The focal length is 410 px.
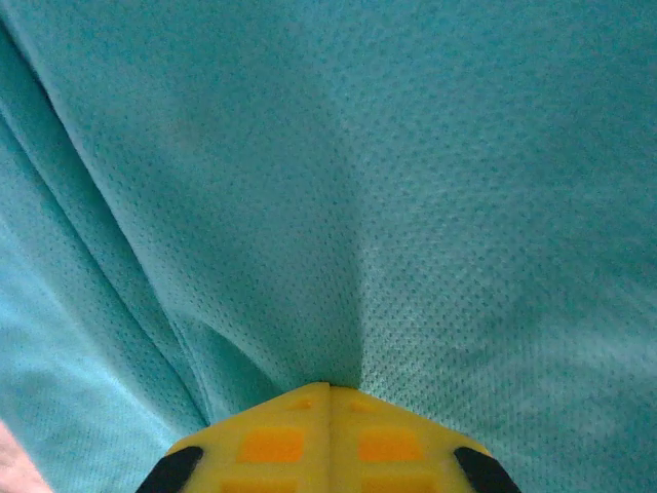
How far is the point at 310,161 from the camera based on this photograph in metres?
0.07

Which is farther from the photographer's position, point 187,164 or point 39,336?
point 39,336

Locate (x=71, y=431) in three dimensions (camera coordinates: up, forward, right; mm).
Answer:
(-65, 142, -91)

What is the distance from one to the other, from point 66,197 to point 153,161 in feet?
0.10

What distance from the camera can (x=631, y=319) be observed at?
68 mm

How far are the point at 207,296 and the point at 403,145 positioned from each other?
5.4 centimetres

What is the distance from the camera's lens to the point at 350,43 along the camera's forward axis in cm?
6.4

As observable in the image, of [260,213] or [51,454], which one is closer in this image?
[260,213]

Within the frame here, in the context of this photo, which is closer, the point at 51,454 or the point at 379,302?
the point at 379,302

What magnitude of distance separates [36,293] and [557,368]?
134mm

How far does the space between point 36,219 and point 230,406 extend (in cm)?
6.6

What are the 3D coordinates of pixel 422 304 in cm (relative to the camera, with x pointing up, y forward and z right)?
(-1.1, 7.8, 1.8)

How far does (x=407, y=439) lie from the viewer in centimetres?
6.9

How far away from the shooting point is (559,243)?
69 millimetres

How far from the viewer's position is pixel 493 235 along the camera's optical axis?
70mm

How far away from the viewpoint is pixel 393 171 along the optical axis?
0.232 feet

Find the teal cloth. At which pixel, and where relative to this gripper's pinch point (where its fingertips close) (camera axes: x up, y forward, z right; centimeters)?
(411, 185), offset (4.7, -2.2, 1.4)

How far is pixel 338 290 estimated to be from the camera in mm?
83
